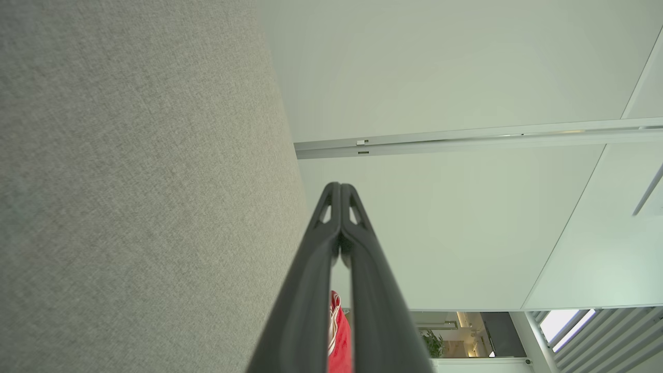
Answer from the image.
the point at column 68, row 35 depth value: 10.6 cm.
the point at column 269, row 161 depth value: 31.9 cm.
the point at column 155, row 185 depth value: 15.3 cm.
the point at column 409, row 83 depth value: 65.9 cm.
the point at column 556, row 86 depth value: 62.1 cm.
the point at column 502, row 286 depth value: 102.7 cm.
depth reading for the point at column 414, row 147: 76.1 cm.
